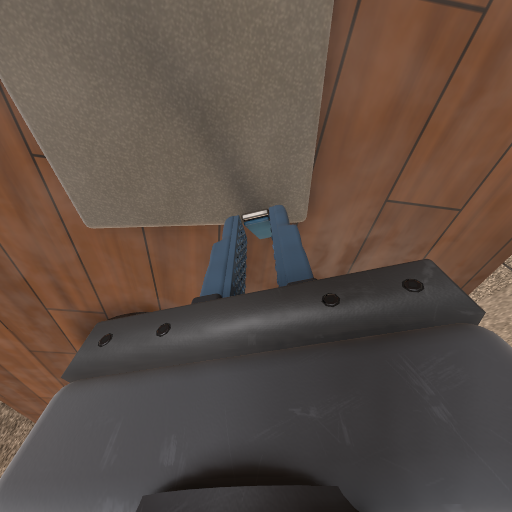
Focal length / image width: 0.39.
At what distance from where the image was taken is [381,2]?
13.2 centimetres

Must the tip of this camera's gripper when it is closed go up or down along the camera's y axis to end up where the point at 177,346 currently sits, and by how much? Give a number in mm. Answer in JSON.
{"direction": "down", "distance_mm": 48}

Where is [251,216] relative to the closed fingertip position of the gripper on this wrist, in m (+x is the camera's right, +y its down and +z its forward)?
(-0.004, -0.004, -0.003)

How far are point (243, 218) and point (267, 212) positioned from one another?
1.7 cm

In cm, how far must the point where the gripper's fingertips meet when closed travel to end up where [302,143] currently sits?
7.5

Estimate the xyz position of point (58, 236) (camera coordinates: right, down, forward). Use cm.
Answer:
(-21.3, -2.1, 23.3)

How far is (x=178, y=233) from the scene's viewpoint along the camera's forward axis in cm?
23.2

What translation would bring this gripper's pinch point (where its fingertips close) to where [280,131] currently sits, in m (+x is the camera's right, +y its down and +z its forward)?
(0.017, -0.071, 0.012)

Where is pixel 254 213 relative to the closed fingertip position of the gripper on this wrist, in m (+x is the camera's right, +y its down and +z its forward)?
(-0.002, -0.006, -0.003)

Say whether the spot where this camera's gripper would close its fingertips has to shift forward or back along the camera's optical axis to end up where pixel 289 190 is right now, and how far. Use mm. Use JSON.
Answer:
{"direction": "forward", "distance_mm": 39}

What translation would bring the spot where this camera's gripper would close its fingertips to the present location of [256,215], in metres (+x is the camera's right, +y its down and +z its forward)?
(-0.001, -0.005, -0.004)

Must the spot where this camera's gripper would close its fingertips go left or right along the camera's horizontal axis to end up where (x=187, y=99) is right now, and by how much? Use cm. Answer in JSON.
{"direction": "left", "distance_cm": 4.9}

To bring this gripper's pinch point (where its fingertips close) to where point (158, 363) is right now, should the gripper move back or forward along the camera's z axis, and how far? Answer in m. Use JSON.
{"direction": "back", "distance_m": 0.093}

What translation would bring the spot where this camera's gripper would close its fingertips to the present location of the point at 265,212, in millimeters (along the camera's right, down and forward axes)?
(5, -7, -5)

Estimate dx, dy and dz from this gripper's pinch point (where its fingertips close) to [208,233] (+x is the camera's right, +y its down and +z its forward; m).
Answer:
(-0.052, -0.001, 0.081)

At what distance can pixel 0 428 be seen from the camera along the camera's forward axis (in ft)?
4.395

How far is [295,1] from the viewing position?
12.3 centimetres

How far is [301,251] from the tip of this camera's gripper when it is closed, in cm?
6.0
